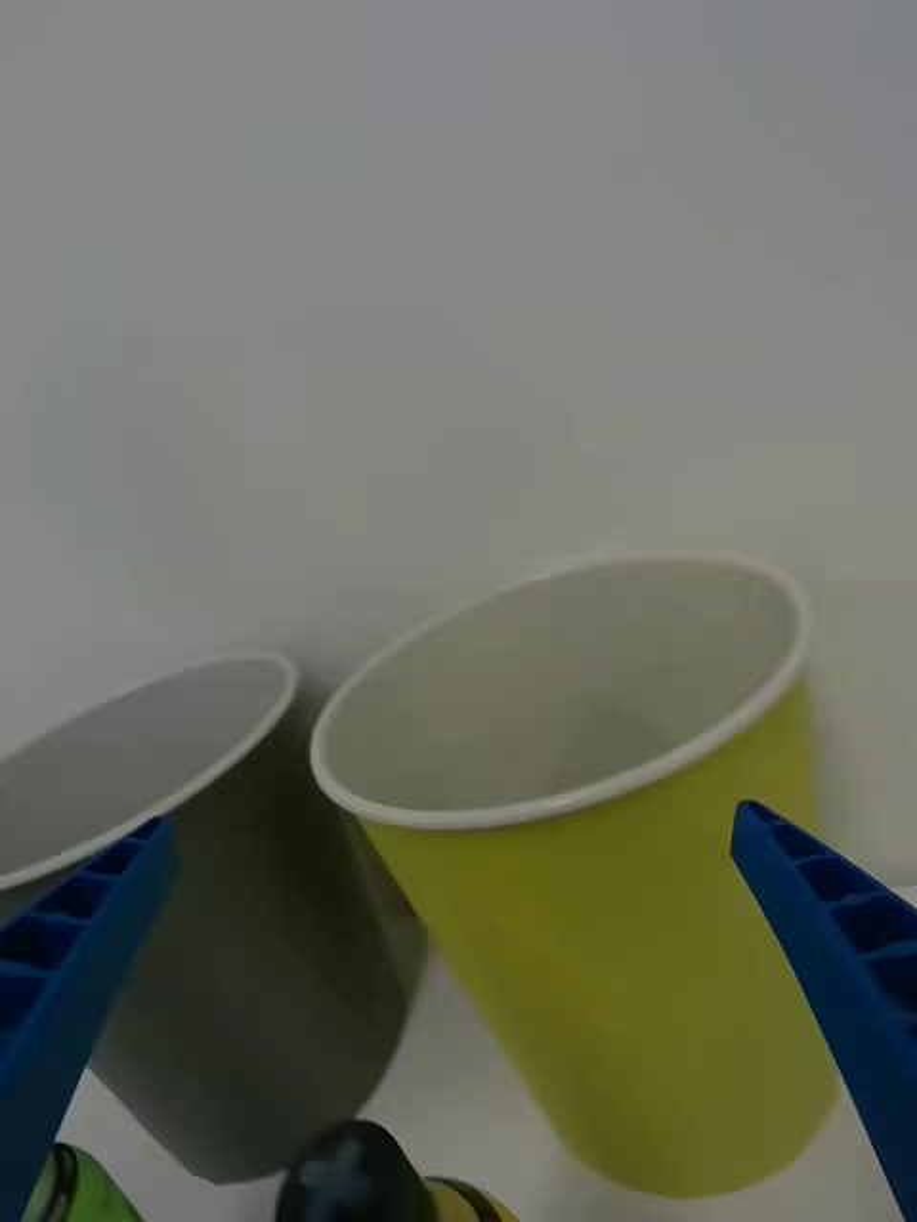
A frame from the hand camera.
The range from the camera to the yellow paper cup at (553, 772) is 413 mm.
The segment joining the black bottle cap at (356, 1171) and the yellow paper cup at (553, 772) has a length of 265 mm.
